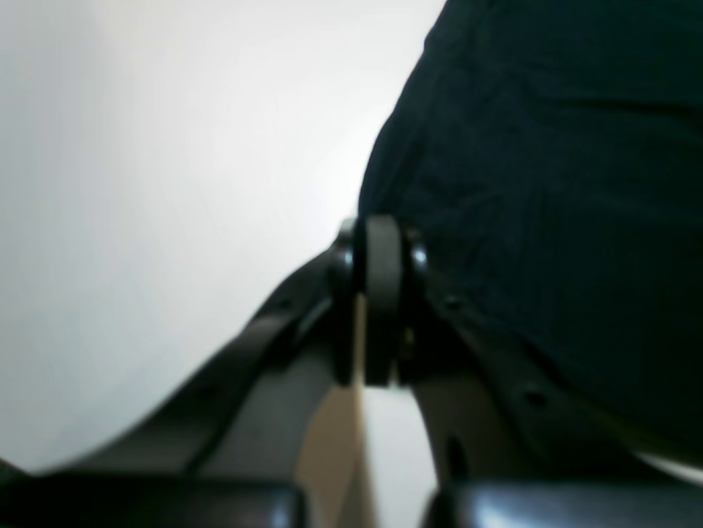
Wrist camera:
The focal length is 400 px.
Need to know the nearer one: the point at (249, 274) or the point at (121, 130).
Answer:
The point at (249, 274)
distance from camera to the point at (403, 52) (cm)?
Answer:
Approximately 19.7 cm
What's the distance between the point at (132, 62) and the point at (403, 52) (cm)?
Answer:
Approximately 13.0 cm
